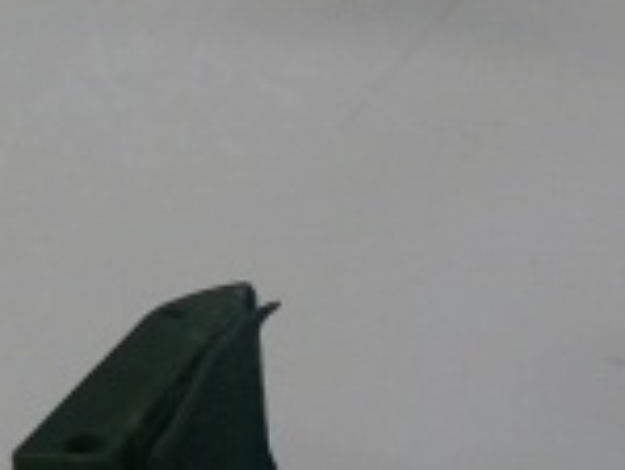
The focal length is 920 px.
Measured from the camera, the farther of pixel (195, 2) and pixel (408, 56) is pixel (195, 2).
Pixel (421, 446) lies at roughly 0.16 meters from the camera.
The distance from the camera to pixel (593, 199) is 0.20 meters.
Along the camera's viewing axis, pixel (115, 65) is 0.34 meters out.
Between pixel (157, 388) and pixel (169, 262), the one lying at greater depth is pixel (169, 262).
